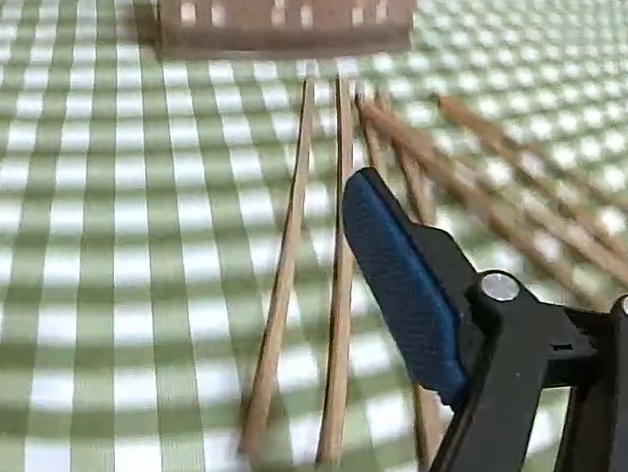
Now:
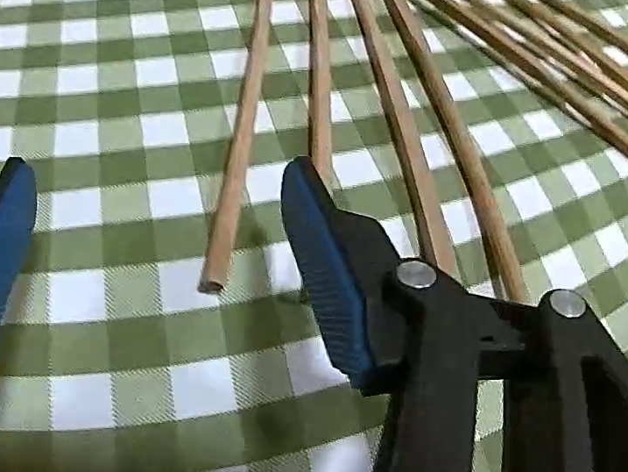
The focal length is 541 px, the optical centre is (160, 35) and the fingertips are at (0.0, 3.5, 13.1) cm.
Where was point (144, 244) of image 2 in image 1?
[192, 415]
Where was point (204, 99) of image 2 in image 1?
[242, 286]
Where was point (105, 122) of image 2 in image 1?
[157, 305]
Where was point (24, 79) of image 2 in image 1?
[83, 256]
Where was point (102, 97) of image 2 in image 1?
[154, 280]
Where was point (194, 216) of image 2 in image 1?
[233, 393]
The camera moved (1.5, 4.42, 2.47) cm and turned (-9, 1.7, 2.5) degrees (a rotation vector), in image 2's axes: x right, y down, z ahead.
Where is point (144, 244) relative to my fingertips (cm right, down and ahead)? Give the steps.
Match in image 1: (192, 415)
Lens distortion: too large to triangulate
Depth by eye ~ 14.0 cm
Right of the camera ~ -0.4 cm
Down from the camera ~ 5.7 cm
Offset = (right, down, depth) - fingertips = (-0.4, 5.7, 14.0) - (0.0, 3.5, 13.1) = (-0.4, 2.2, 0.9) cm
Between the fingers? no
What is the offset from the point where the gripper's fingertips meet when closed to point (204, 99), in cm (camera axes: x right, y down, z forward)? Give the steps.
Match in image 1: (242, 286)
Lens distortion: too large to triangulate
Depth by eye ~ 18.6 cm
Right of the camera = (x - centre x) * depth / focal length = (204 - 160) * 18.6 / 541 = 1.5 cm
Down from the camera = (y - centre y) * depth / focal length = (99 - 35) * 18.6 / 541 = 2.2 cm
Offset = (right, down, depth) - fingertips = (1.5, 2.2, 18.6) - (0.0, 3.5, 13.1) = (1.5, -1.3, 5.5) cm
Between the fingers? no
